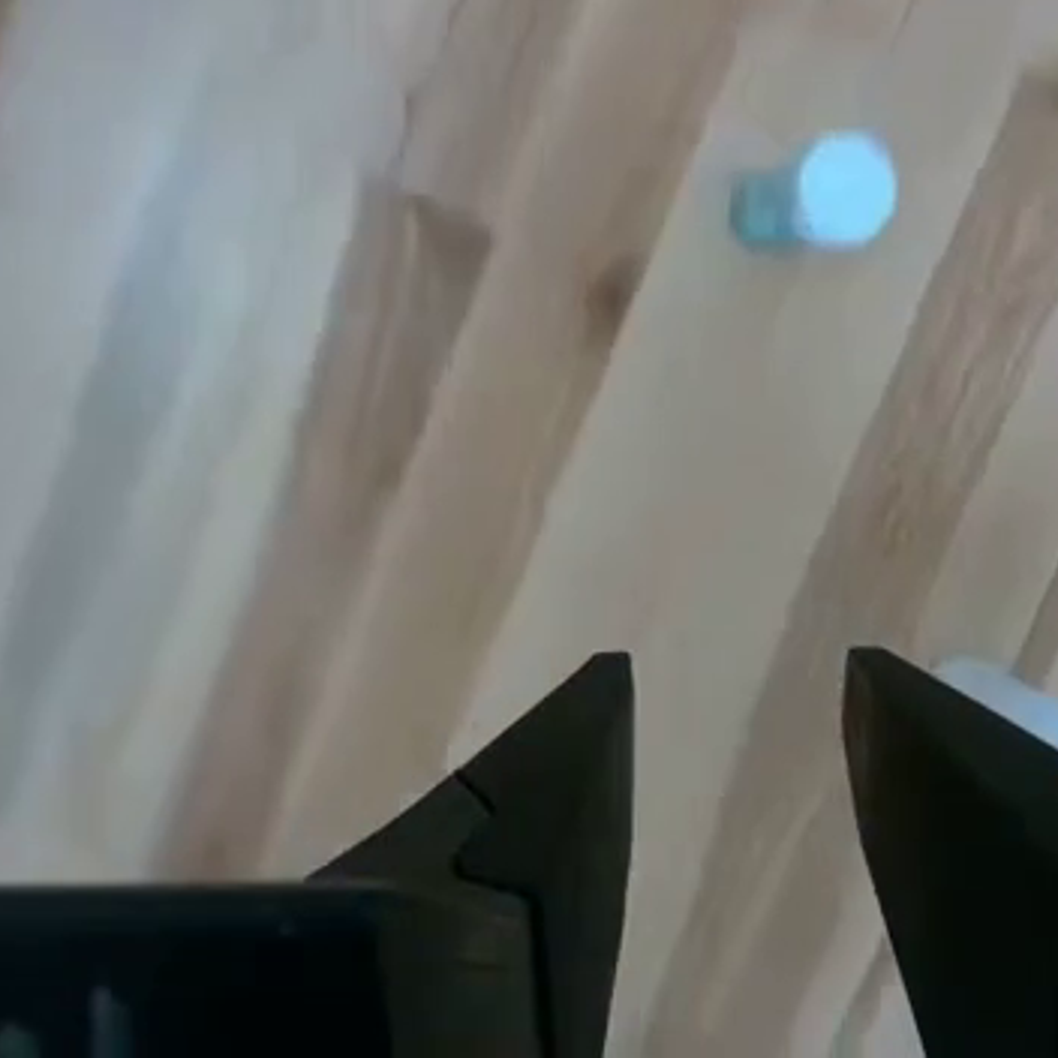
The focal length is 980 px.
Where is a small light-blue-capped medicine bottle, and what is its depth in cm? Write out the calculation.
Location: (810, 202)
Edges: (814, 139), (814, 247)
Apparent span = 247 - 139 = 108 px
Real span ~ 2.5 cm
Depth = focal length * real span / apparent span = 980 * 2.5 / 108 = 22.7 cm
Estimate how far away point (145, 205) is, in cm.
25.8
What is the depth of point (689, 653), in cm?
32.1
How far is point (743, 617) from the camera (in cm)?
32.3
